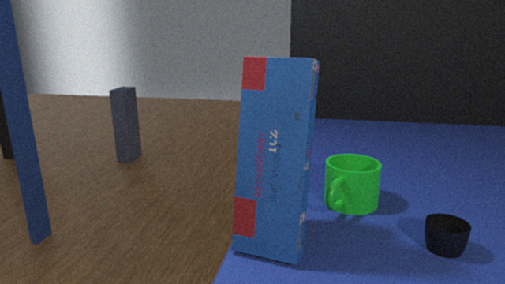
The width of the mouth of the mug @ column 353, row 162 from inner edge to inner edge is 6.9 centimetres.
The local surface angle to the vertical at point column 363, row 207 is 1°.
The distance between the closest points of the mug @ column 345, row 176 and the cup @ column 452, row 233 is 8.5 centimetres.
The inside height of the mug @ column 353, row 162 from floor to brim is 5.9 centimetres.
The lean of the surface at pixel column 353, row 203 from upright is 1°.
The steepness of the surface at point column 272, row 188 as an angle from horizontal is 79°.
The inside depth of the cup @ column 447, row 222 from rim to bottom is 2.9 centimetres.
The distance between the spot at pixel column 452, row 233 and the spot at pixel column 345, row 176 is 14.8 centimetres.
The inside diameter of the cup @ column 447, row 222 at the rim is 4.6 centimetres.
